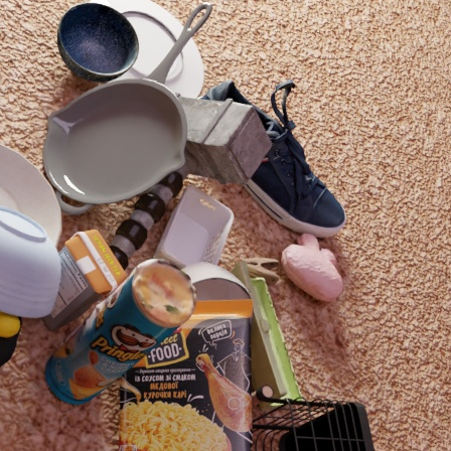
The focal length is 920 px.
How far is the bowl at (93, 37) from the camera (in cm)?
127.4
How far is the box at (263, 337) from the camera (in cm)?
122.8
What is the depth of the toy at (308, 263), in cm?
135.1
